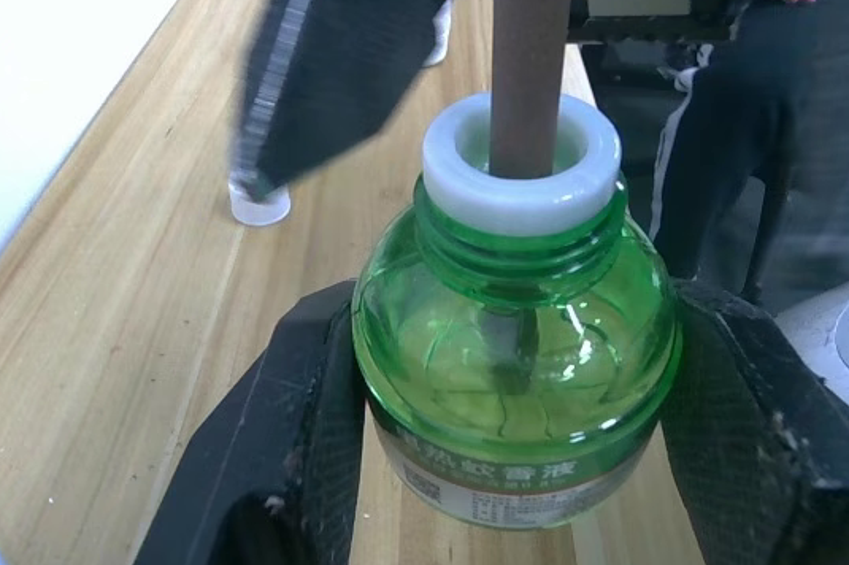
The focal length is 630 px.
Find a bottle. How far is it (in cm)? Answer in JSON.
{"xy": [516, 334], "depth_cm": 6.9}
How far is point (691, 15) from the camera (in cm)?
11.1
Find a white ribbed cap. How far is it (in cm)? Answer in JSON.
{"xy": [553, 203], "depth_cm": 6.0}
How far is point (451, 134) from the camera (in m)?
0.069
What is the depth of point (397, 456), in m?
0.080
